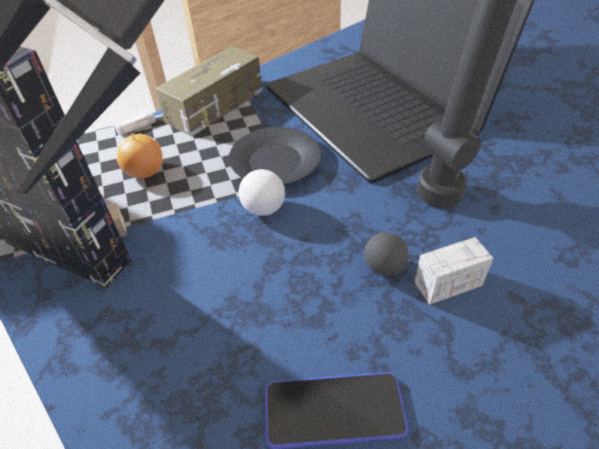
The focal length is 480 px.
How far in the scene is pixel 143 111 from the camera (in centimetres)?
232.3

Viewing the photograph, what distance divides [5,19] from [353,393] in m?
0.456

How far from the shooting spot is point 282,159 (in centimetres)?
80.7

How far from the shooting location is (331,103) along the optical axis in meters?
0.902

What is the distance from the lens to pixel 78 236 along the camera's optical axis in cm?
56.7

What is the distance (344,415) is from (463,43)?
0.627m

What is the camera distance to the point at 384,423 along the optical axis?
0.498 meters

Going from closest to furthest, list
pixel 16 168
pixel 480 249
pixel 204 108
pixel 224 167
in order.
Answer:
pixel 16 168
pixel 480 249
pixel 224 167
pixel 204 108

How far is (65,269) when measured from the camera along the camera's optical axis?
661 millimetres

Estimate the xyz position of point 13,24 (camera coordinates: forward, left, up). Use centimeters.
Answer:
(33.4, 19.8, 13.9)

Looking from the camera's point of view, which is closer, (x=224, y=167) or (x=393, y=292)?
(x=393, y=292)

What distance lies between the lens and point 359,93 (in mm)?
920

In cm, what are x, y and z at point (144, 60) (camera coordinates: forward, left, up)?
(208.6, 66.8, 70.6)

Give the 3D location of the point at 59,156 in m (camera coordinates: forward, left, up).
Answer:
(0.350, 0.174, 0.050)

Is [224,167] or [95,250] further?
[224,167]

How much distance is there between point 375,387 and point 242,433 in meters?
0.149

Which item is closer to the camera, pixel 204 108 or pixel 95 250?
pixel 95 250

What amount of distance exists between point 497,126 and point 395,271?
0.408m

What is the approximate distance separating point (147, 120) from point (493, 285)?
647 mm

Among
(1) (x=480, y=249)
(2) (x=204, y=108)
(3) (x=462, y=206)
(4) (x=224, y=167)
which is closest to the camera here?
(1) (x=480, y=249)

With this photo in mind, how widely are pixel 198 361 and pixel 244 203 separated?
23.4 centimetres

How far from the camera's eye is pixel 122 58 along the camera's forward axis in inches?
13.02

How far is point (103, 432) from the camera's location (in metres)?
0.510
